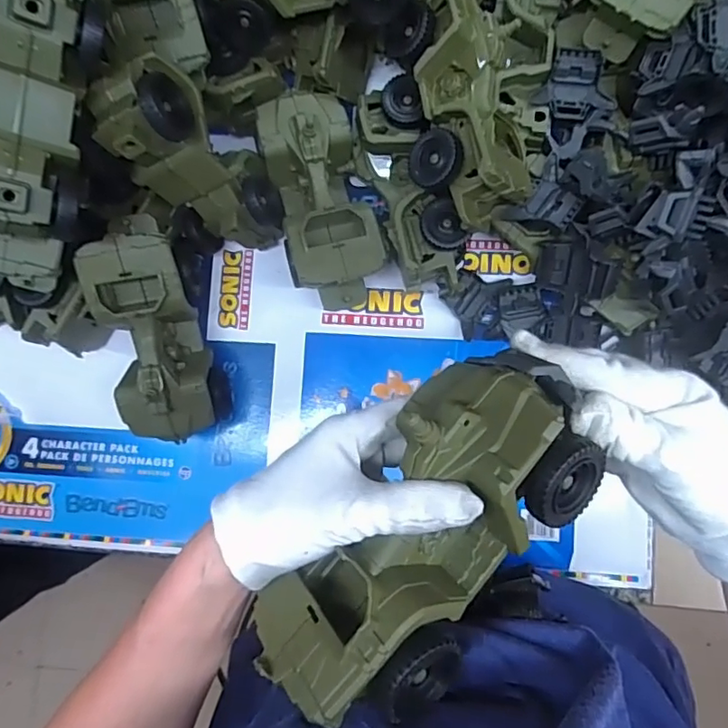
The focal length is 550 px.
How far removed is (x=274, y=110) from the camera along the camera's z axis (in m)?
0.472

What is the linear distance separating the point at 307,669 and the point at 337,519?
6.5cm

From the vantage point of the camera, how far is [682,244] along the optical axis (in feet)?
1.409

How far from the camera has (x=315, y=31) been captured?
487 millimetres

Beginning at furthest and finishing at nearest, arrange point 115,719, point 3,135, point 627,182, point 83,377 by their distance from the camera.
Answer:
1. point 83,377
2. point 627,182
3. point 3,135
4. point 115,719

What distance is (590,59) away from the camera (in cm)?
46.1

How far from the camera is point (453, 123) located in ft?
1.413

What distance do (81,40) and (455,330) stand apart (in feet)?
1.175

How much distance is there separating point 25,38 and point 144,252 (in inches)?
5.93

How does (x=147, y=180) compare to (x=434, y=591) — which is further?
(x=147, y=180)

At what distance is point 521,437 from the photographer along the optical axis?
0.787ft

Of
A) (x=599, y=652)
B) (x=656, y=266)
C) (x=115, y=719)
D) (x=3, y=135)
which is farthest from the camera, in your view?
(x=656, y=266)

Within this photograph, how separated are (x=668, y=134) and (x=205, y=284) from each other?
421 millimetres

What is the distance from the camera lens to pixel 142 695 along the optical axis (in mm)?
269

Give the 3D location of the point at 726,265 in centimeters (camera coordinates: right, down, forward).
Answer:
(29.7, -8.1, 45.0)

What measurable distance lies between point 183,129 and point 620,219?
0.340 meters

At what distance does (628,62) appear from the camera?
1.525 feet

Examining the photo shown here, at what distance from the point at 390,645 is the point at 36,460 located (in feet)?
1.489

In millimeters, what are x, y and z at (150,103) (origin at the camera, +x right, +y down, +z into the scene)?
(-143, -175, 369)

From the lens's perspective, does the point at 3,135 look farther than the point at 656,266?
No

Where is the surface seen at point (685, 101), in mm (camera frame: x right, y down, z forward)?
(252, -206, 432)

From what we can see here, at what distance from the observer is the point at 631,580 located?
0.493 metres
